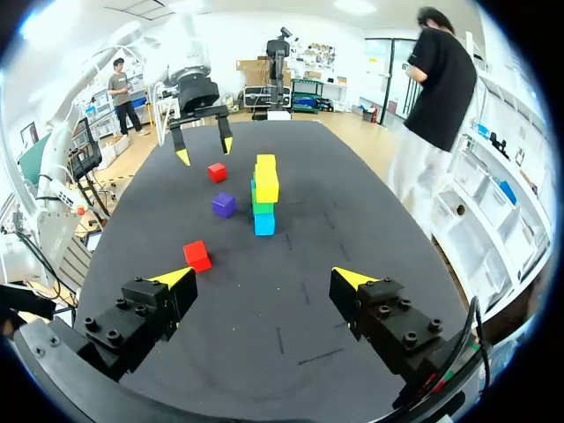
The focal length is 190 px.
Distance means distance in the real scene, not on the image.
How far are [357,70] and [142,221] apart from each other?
5.463 meters

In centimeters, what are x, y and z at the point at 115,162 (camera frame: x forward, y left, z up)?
(213.3, 242.7, 67.7)

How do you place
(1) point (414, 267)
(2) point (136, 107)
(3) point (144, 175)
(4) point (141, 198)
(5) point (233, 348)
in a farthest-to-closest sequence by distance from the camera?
(2) point (136, 107), (3) point (144, 175), (4) point (141, 198), (1) point (414, 267), (5) point (233, 348)

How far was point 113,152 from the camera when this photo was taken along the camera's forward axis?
214.0 centimetres

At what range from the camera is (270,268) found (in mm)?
255

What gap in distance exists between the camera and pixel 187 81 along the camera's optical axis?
0.278m

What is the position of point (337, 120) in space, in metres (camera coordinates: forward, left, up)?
(3.507, -1.453, 1.825)

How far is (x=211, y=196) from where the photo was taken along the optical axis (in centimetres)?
36.9

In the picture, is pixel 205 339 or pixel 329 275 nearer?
pixel 205 339

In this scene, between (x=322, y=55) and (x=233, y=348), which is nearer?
(x=233, y=348)

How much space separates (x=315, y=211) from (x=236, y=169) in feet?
0.722

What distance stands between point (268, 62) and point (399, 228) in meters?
4.015

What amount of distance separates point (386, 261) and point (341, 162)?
0.319 m

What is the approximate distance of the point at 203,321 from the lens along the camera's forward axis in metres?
0.190

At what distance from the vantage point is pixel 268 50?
1.854m

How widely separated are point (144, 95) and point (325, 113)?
4.237m

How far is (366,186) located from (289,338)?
374 mm

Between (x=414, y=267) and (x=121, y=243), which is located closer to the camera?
(x=414, y=267)

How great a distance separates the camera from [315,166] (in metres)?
0.468

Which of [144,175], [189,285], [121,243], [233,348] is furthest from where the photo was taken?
[144,175]

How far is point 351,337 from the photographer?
0.571 feet

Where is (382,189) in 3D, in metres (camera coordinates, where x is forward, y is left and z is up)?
(0.402, -0.278, 0.039)

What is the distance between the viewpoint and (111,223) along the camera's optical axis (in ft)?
0.974
